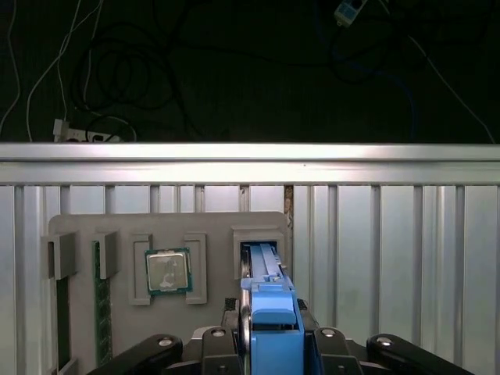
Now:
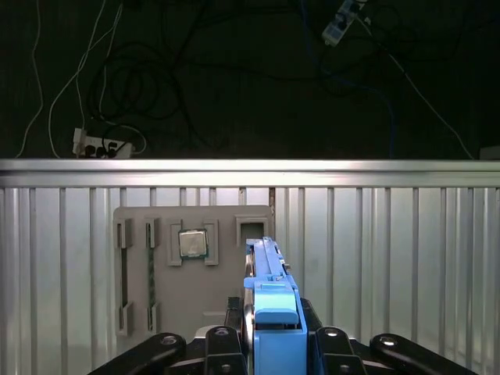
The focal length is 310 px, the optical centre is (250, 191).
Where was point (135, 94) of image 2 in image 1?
[124, 82]
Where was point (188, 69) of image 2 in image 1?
[183, 52]
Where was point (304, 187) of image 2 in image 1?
[336, 185]
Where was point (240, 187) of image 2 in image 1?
[240, 185]
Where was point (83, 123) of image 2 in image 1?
[66, 113]
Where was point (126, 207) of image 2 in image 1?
[70, 215]
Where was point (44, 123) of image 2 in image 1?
[22, 114]
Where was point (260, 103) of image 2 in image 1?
[264, 91]
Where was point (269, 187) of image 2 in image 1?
[285, 185]
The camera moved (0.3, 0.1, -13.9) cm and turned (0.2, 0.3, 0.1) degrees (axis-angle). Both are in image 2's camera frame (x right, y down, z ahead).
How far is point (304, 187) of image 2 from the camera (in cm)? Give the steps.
Same point in image 1: (336, 185)
Lens distortion: small
Without the rotation = (336, 185) rotated by (-0.2, -0.3, -0.1) degrees = (334, 186)
Disparity in x = 334 - 304 = 30 px
Pixels from centre = 334 - 250 = 84 px
Depth = (focal length * move right - pixels from centre * move ahead) / disparity = (310 * 0.3 - 84 * (-13.9)) / 30 = (93 - (-1167.6)) / 30 = 1260.6 / 30 = 42.0 cm
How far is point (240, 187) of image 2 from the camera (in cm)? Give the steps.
Same point in image 1: (240, 185)
Lens distortion: small
Without the rotation = (240, 185) rotated by (-0.2, -0.3, -0.1) degrees = (238, 186)
Disparity in x = 238 - 240 = -2 px, too small to triangulate
Estimated depth ≈ 41.8 cm
